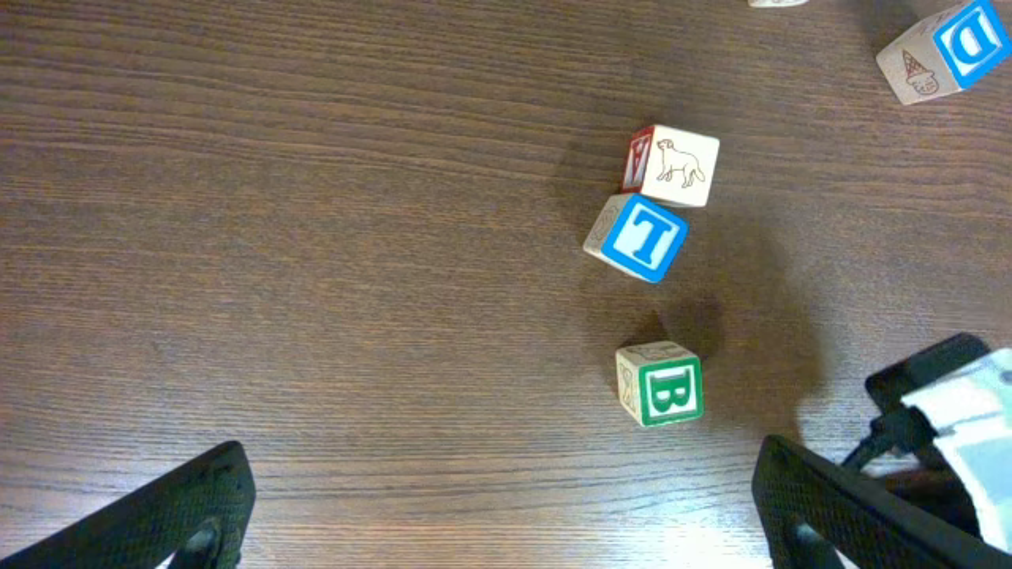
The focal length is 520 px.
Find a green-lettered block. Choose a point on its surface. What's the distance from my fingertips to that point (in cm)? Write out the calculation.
Where the fingertips would meet: at (503, 467), depth ≈ 9.5 cm
Green-lettered block: at (658, 365), depth ≈ 23.2 cm
Forward = object depth − fingertip depth = 23.2 − 9.5 = 13.7 cm
Right of the fingertips ≈ 6.9 cm
Down from the fingertips ≈ 0.3 cm
Total distance = √(forward² + right² + down²) = √(13.7² + 6.9² + 0.3²) = 15.3 cm
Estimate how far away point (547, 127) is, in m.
0.243
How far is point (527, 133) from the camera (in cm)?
24.2
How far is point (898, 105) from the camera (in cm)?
26.0
